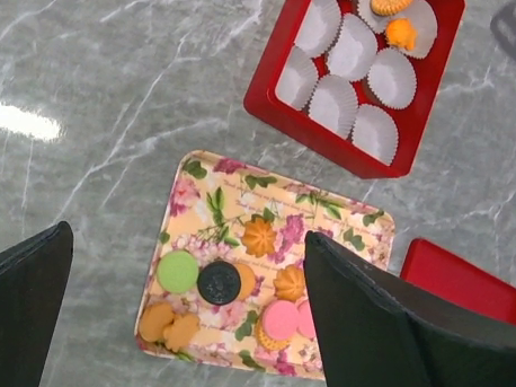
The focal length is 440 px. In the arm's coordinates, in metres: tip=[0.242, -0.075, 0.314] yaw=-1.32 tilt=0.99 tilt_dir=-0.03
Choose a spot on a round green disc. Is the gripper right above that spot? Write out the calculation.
Round green disc: at (177, 270)
Where the gripper would land: (75, 217)
Offset right in the image: about 0.101 m
Offset up in the image: about -0.053 m
Image right, in the arm's axes = (cos(yaw), sin(yaw)) = (cos(-1.32), sin(-1.32)) = (0.248, -0.969)
Image up, in the arm's axes = (-sin(yaw), cos(yaw)) = (0.969, 0.248)
Move = offset right * image right + offset up * image up = 0.101 * (0.248, -0.969) + (-0.053) * (0.969, 0.248) = (-0.026, -0.111) m
Target = tip + move = (0.242, -0.075) + (-0.026, -0.111) = (0.216, -0.186) m
Distance to move = sqrt((-0.026)^2 + (-0.111)^2) = 0.114 m
Lined up (within 0.02 m)? 0.114 >= 0.02, so no
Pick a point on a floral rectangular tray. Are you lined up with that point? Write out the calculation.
Floral rectangular tray: at (220, 193)
Where the gripper would land: (75, 217)
Offset right in the image: about 0.149 m
Offset up in the image: about 0.027 m
Image right, in the arm's axes = (cos(yaw), sin(yaw)) = (cos(-1.32), sin(-1.32)) = (0.248, -0.969)
Image up, in the arm's axes = (-sin(yaw), cos(yaw)) = (0.969, 0.248)
Move = offset right * image right + offset up * image up = 0.149 * (0.248, -0.969) + 0.027 * (0.969, 0.248) = (0.063, -0.138) m
Target = tip + move = (0.242, -0.075) + (0.063, -0.138) = (0.305, -0.213) m
Distance to move = sqrt(0.063^2 + (-0.138)^2) = 0.152 m
Lined up (within 0.02 m)? 0.152 >= 0.02, so no
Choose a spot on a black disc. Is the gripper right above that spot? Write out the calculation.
Black disc: at (220, 281)
Where the gripper would land: (75, 217)
Offset right in the image: about 0.143 m
Offset up in the image: about -0.065 m
Image right, in the arm's axes = (cos(yaw), sin(yaw)) = (cos(-1.32), sin(-1.32)) = (0.248, -0.969)
Image up, in the arm's axes = (-sin(yaw), cos(yaw)) = (0.969, 0.248)
Move = offset right * image right + offset up * image up = 0.143 * (0.248, -0.969) + (-0.065) * (0.969, 0.248) = (-0.028, -0.155) m
Target = tip + move = (0.242, -0.075) + (-0.028, -0.155) = (0.214, -0.230) m
Distance to move = sqrt((-0.028)^2 + (-0.155)^2) = 0.158 m
Lined up (within 0.02 m)? 0.158 >= 0.02, so no
